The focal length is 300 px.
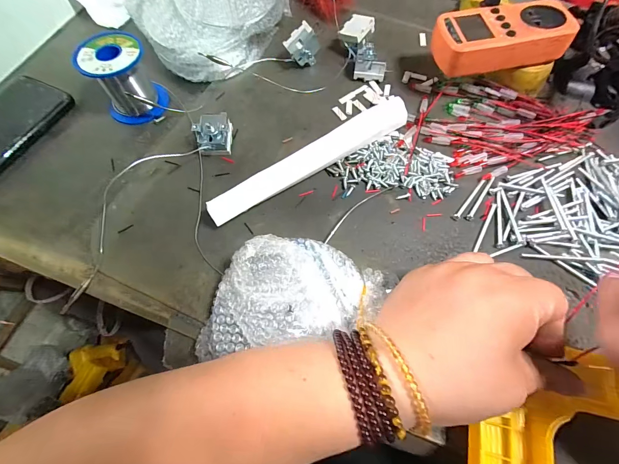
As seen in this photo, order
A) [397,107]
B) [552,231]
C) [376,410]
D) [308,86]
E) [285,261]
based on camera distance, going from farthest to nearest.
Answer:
[308,86]
[397,107]
[552,231]
[285,261]
[376,410]

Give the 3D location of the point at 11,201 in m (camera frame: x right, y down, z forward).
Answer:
(-0.280, -0.029, 0.284)

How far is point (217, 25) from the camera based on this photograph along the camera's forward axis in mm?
339

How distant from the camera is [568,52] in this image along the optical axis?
37.4 cm

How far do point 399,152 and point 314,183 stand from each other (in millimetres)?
95

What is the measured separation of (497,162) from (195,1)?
378 mm

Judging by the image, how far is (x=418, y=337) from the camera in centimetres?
15.2

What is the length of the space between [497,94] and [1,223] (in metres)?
0.53

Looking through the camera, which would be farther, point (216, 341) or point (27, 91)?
point (27, 91)

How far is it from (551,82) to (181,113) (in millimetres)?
440

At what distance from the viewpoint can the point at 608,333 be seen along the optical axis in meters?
0.15

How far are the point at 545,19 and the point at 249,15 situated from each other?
31.2 centimetres

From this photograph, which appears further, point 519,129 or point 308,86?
point 308,86

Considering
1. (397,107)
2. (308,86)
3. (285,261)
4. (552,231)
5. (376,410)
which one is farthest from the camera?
(308,86)

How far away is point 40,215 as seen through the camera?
0.28 metres

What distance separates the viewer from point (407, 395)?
5.53 inches

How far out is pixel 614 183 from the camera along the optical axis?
29.5 cm

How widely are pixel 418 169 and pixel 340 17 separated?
26.9 centimetres

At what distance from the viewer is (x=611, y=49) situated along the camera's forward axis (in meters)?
0.36

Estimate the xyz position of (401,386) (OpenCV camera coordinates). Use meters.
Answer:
(0.043, 0.072, 0.142)

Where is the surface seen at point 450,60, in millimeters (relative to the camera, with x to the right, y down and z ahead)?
(145, -176, 311)

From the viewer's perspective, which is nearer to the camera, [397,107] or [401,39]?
[397,107]

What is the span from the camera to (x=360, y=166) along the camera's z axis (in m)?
0.31
